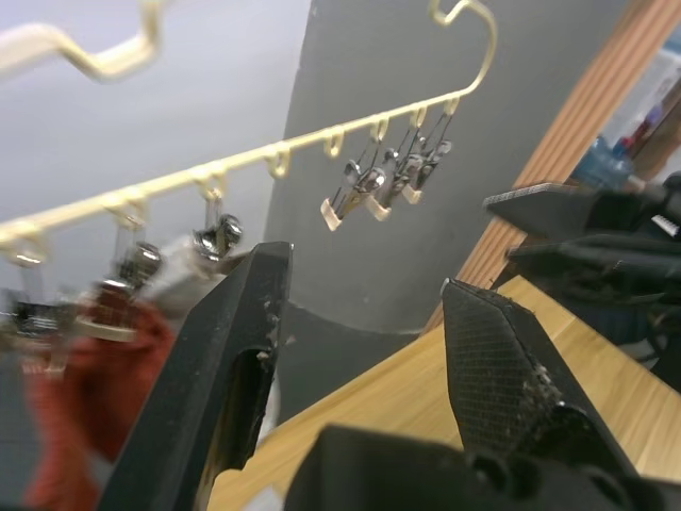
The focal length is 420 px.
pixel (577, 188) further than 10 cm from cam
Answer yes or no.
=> yes
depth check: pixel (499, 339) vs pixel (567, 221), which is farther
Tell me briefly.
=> Pixel (567, 221).
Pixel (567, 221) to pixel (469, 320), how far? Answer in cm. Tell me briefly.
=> Approximately 11.9 cm.
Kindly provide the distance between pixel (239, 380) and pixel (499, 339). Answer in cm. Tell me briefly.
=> Around 4.6 cm, point to point.
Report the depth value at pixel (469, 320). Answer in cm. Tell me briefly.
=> The camera is 8.8 cm from pixel (469, 320).
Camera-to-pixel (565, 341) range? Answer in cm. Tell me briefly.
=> The depth is 42.3 cm.
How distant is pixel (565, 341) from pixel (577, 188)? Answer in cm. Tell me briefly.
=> My estimate is 29.9 cm.
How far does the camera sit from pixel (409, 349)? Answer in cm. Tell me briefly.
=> The camera is 40.9 cm from pixel (409, 349).
